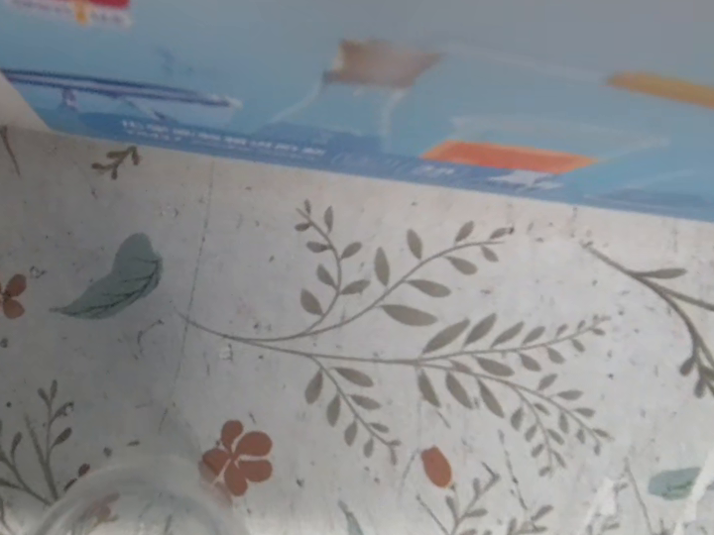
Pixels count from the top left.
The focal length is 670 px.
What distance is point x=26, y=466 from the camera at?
Close to 14.4cm.
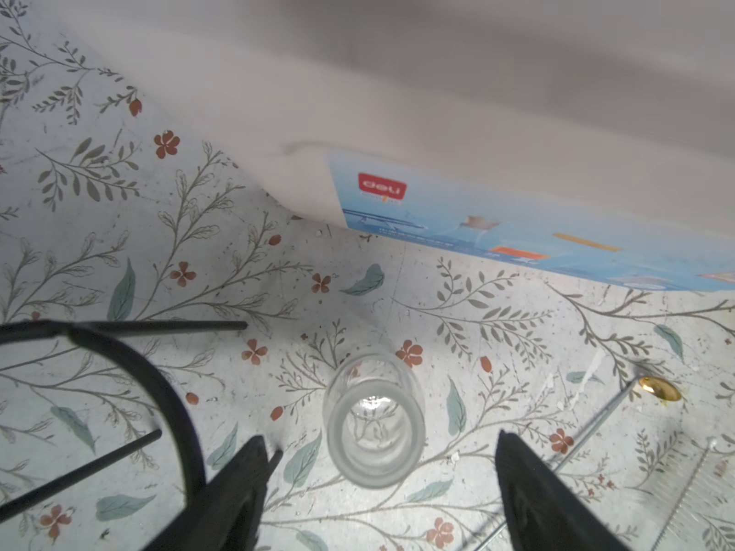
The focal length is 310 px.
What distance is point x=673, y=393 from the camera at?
Close to 17.1cm.
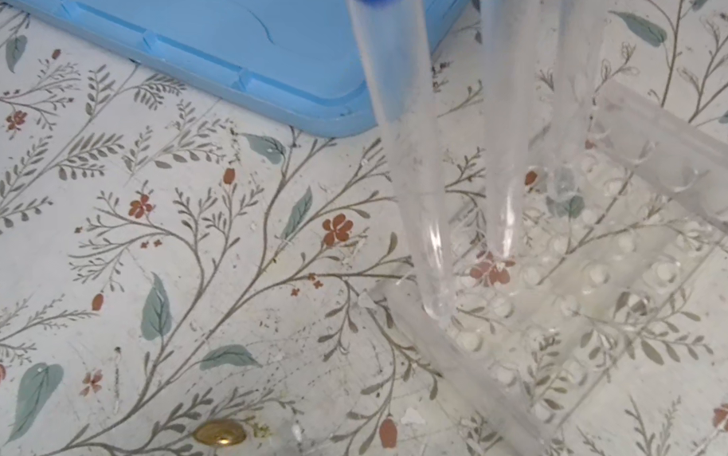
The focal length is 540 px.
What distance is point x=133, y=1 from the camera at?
Close to 36.5cm.
